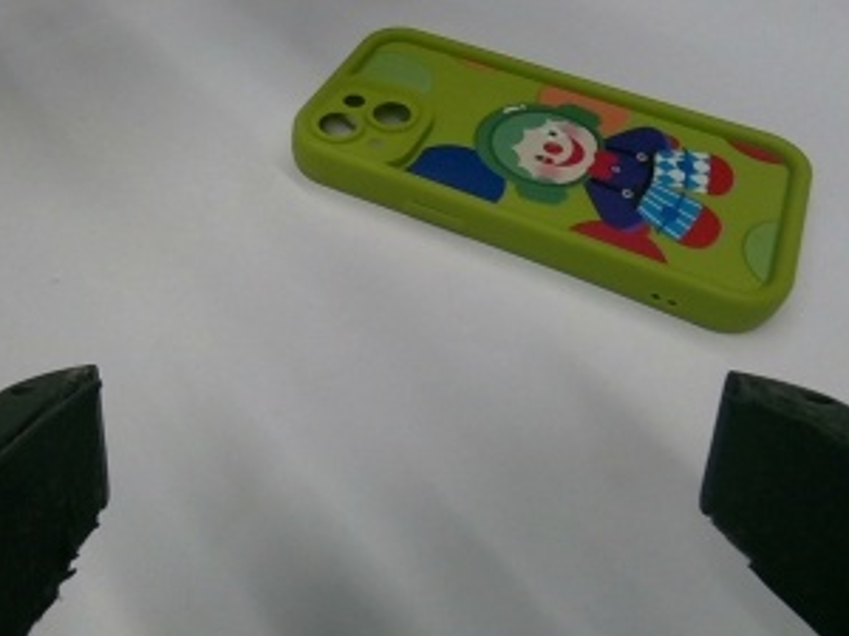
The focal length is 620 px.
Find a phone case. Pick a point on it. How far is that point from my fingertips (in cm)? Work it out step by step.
Where the fingertips would meet: at (390, 386), depth ≈ 11.2 cm
Phone case: at (626, 190), depth ≈ 18.2 cm
Ahead = object depth - fingertip depth = 18.2 - 11.2 = 7.0 cm
Right of the fingertips ≈ 7.6 cm
Down from the fingertips ≈ -5.3 cm
Distance = √(ahead² + right² + down²) = √(7.0² + 7.6² + (-5.3)²) = 11.6 cm
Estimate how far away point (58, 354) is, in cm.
16.7
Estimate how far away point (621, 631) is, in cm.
12.9
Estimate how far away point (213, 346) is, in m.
0.17
